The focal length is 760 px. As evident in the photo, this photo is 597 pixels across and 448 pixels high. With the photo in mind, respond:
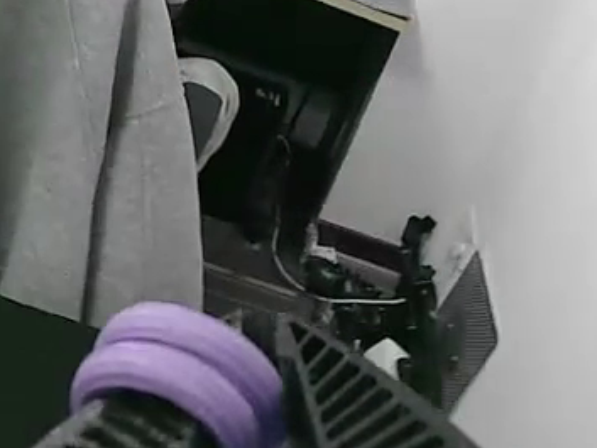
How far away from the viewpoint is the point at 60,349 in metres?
0.553

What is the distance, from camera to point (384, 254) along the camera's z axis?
7.347 feet

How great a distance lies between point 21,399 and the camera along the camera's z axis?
1.683 feet

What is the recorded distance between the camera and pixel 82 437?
0.319ft

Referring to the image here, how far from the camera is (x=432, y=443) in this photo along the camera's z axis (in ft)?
0.316

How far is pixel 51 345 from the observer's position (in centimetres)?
55.3
